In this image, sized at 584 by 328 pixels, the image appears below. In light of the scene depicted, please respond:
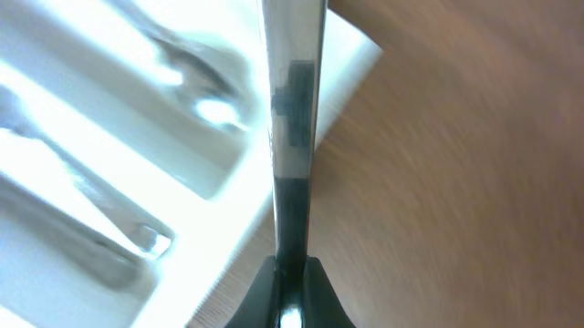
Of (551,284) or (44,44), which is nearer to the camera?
(44,44)

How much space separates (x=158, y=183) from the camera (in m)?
0.197

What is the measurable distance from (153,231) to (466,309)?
0.737 ft

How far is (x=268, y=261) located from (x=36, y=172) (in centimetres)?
19.4

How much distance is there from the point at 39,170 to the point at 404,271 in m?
0.256

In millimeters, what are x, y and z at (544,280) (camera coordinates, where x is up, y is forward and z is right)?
(-85, 211, 184)

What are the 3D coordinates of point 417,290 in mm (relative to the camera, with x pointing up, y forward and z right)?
(-90, 207, 90)

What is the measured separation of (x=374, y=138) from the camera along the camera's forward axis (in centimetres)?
20.5

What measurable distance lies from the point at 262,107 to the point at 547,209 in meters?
0.216

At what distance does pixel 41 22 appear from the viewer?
0.191 meters

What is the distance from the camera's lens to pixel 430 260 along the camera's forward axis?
0.207m

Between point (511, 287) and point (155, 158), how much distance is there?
26.5cm

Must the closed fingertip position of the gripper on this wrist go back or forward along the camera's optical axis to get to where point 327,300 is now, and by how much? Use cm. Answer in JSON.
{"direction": "back", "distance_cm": 3.0}

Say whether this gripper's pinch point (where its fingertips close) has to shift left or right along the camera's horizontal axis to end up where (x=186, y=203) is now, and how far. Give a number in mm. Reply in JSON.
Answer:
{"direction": "left", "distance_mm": 69}

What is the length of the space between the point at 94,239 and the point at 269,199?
0.119 meters

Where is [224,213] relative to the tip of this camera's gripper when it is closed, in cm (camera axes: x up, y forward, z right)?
(0.1, 10.4, -4.3)

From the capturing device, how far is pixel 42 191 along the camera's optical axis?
19.4cm

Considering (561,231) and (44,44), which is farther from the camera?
(561,231)

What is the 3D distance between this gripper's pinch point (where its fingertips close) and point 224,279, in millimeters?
122

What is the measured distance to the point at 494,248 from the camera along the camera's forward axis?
0.687 ft

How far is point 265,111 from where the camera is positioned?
19.8 centimetres

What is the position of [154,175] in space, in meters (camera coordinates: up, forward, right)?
(-0.008, 0.197, -0.090)

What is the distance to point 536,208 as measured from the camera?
0.211m

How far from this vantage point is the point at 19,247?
192 millimetres

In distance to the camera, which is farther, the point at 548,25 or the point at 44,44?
the point at 548,25
